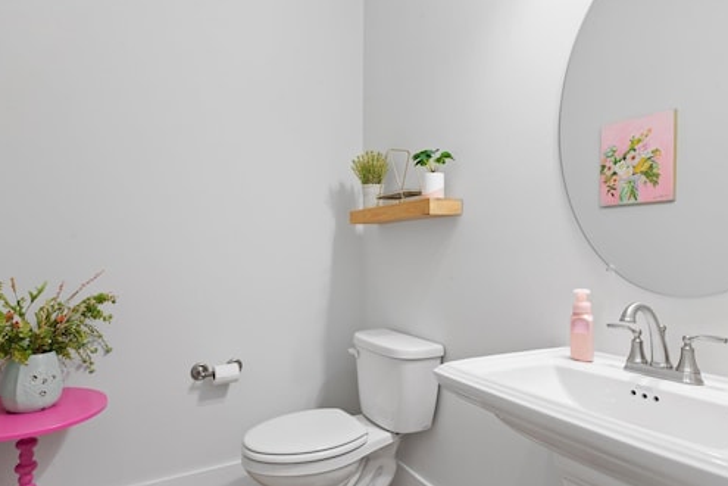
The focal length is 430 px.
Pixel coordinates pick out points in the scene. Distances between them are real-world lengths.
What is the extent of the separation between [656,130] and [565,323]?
20.7 inches

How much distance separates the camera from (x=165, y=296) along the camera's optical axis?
172 cm

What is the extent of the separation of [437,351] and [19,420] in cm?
132

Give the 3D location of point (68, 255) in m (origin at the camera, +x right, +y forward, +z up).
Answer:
(-1.10, 1.57, -0.05)

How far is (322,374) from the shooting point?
6.72ft

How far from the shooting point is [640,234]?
103cm

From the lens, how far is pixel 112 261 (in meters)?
1.64

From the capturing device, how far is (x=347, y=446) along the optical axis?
139 centimetres

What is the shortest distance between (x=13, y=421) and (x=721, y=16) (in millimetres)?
1998

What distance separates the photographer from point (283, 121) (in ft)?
6.55

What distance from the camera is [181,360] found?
173 cm

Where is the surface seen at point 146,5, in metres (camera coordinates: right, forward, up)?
(-0.86, 1.73, 0.94)

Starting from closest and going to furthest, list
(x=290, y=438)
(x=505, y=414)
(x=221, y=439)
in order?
(x=505, y=414)
(x=290, y=438)
(x=221, y=439)

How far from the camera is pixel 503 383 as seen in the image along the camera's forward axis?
0.83m

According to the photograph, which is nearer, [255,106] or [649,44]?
[649,44]

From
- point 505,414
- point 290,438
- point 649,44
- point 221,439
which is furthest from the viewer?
point 221,439

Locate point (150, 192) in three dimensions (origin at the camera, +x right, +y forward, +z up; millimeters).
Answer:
(-855, 1713, 200)

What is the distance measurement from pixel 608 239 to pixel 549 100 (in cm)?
45

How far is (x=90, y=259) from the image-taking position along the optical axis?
160 centimetres

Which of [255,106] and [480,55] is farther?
[255,106]

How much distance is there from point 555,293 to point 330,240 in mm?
1138

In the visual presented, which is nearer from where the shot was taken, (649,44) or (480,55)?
(649,44)

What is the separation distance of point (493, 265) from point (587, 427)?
807 millimetres
